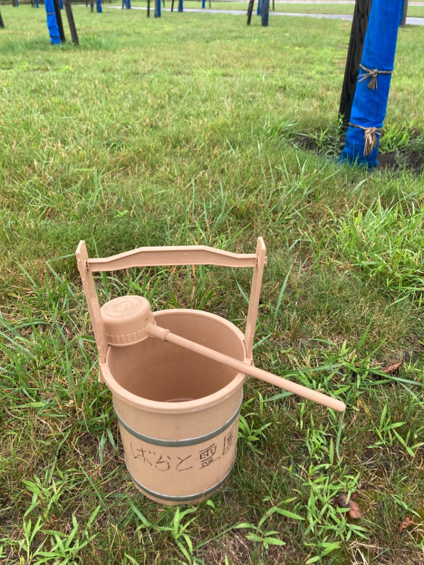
Need depth of the bucket handle at (168, 261) from the camera. Reply in plain English.
The image puts the bucket handle at (168, 261) at a depth of 75.2 centimeters.
Relative to the camera, is pixel (417, 415) nearer than the ladle handle at (246, 369)? Return a boolean.
False
From where the camera is, is pixel (20, 409) the more distant one compared to the plastic ladle at (144, 326)? Return a boolean.
True
Distance of pixel (379, 463) from the lens? Reply in plain English.
The camera's distance to pixel (379, 463) comes out to 93.6 centimeters.
Is pixel (405, 471) less than 130 centimeters from the camera? Return a boolean.
True
